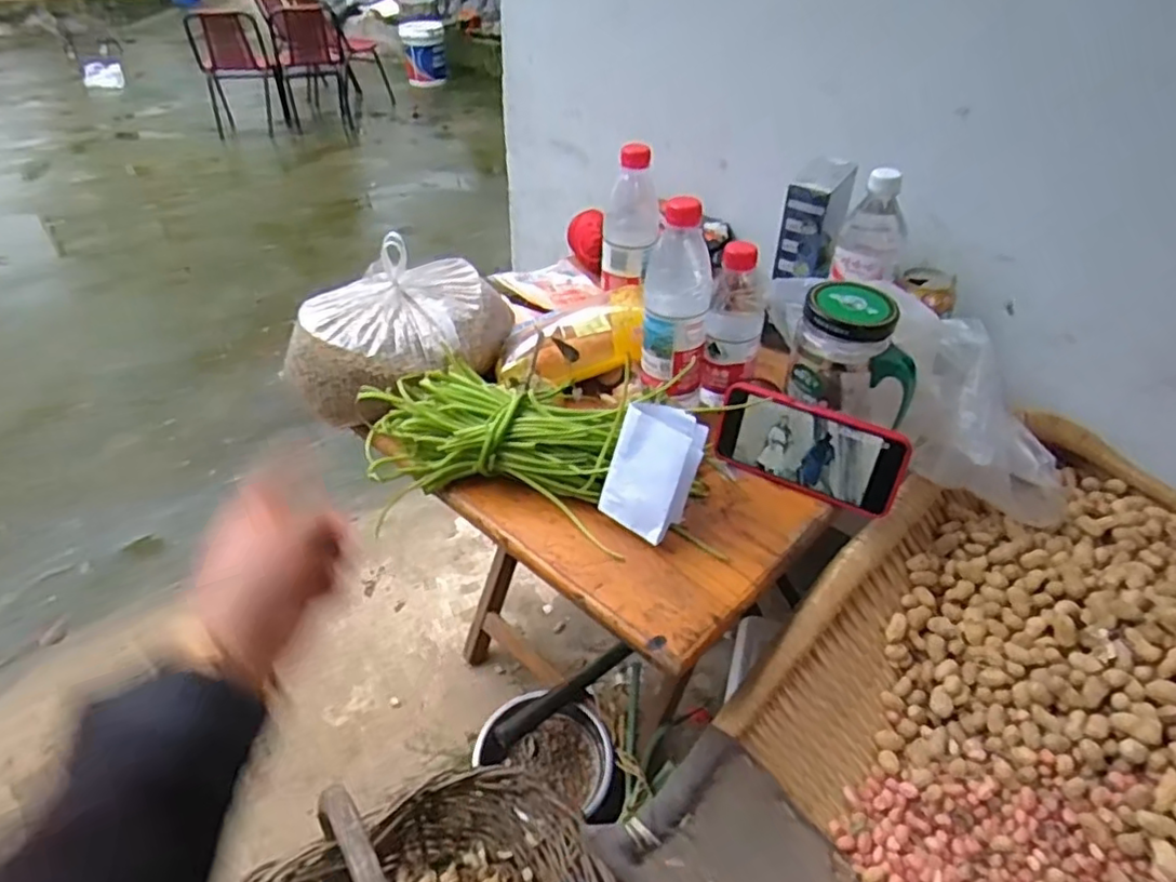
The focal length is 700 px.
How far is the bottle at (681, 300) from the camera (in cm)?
67.8
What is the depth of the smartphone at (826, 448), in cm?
64.3
